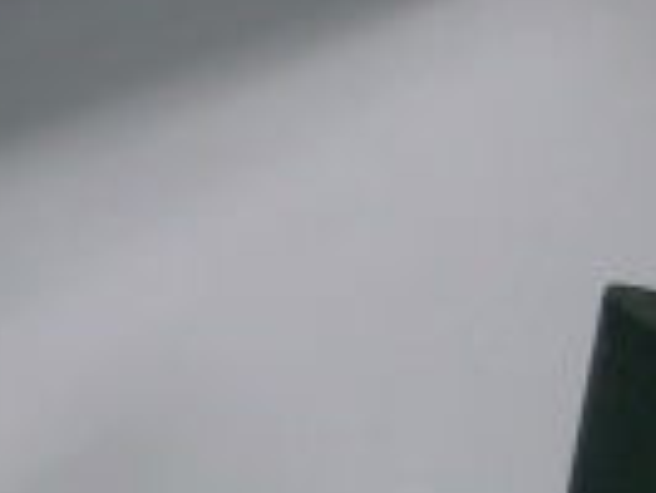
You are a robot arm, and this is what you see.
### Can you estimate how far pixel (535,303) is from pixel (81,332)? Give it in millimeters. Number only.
107

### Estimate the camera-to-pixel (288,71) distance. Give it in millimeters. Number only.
282

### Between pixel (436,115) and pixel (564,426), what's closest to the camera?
pixel (564,426)

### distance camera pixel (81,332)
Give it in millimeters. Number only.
206

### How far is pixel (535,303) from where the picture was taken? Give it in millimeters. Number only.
257

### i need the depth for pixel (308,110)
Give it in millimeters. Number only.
274

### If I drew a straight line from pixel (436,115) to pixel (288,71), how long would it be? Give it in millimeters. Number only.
40

